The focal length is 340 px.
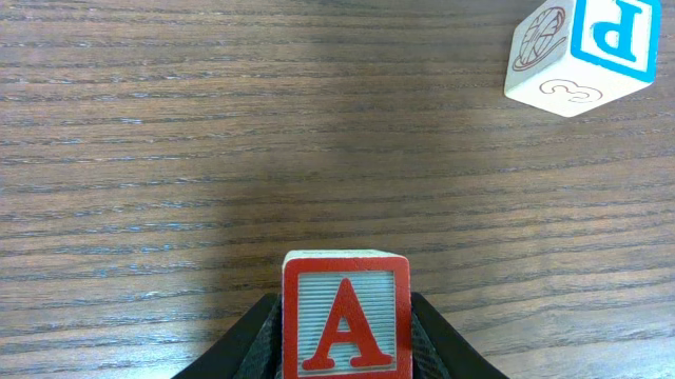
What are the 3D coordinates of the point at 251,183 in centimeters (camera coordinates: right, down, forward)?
(-2.8, -0.2, 10.7)

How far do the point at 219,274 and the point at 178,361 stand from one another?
0.027 metres

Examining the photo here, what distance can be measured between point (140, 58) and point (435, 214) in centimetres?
10.7

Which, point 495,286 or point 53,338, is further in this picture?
point 495,286

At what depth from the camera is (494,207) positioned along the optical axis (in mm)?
120

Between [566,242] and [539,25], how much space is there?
77 mm

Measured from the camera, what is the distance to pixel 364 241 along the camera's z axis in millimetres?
111

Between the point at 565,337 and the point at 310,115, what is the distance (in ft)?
0.385

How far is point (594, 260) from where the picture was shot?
0.124 m

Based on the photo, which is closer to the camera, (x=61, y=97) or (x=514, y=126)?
(x=61, y=97)

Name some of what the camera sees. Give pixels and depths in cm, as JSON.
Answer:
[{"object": "block", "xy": [346, 315], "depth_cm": 7.7}]

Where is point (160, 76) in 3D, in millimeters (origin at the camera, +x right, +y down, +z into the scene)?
(-56, -36, 106)

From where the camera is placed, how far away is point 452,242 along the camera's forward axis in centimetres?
11.6

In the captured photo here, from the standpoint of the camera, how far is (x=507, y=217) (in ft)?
0.395

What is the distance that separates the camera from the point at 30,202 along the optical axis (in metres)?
0.096

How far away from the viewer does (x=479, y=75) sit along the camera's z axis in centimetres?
12.6

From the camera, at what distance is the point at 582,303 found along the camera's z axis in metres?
0.121
